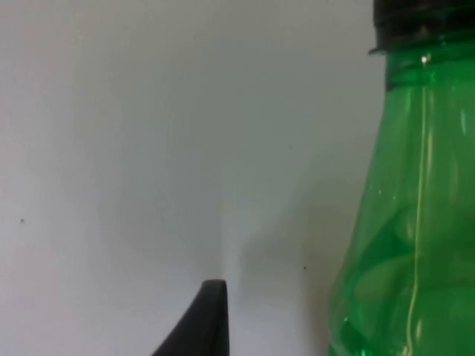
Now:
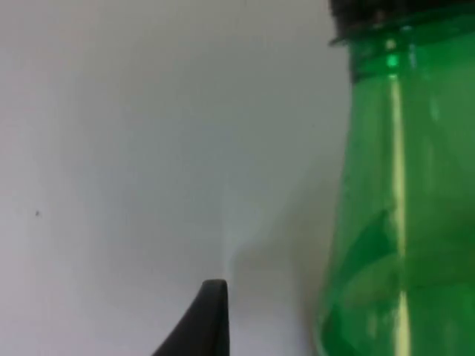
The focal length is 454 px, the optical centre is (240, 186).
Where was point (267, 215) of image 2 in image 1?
[248, 224]
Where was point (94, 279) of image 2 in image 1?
[77, 280]
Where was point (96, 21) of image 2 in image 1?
[89, 30]
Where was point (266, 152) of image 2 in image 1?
[249, 163]
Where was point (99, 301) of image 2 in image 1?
[81, 301]
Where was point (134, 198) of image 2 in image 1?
[120, 203]
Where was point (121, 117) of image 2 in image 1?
[109, 124]
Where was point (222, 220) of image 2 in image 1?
[204, 227]
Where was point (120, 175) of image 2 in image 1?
[107, 180]
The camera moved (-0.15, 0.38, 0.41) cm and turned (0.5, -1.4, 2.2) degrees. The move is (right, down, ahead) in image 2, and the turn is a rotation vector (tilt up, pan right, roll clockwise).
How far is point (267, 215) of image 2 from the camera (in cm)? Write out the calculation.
Same point in image 1: (248, 224)
Lens distortion: small
With the camera's turn undone = (248, 224) rotated by (-0.5, 1.4, -2.2) degrees = (261, 227)
Disparity in y = 227 - 215 = 12 px
Pixels from centre = 227 - 186 = 41 px
Depth = (focal length * move down - pixels from centre * move ahead) / disparity = (454 * 0.38 - 41 * 0.41) / 12 = (172.52 - 16.81) / 12 = 155.71 / 12 = 13.0 cm
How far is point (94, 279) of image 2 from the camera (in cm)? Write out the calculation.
Same point in image 1: (77, 280)
Lens distortion: small
With the camera's turn undone = (77, 280) rotated by (-0.5, 1.4, -2.2) degrees = (93, 289)
Disparity in y = 289 - 279 = 10 px
Pixels from centre = 289 - 186 = 103 px
Depth = (focal length * move down - pixels from centre * move ahead) / disparity = (454 * 0.38 - 103 * 0.41) / 10 = (172.52 - 42.23) / 10 = 130.29 / 10 = 13.0 cm
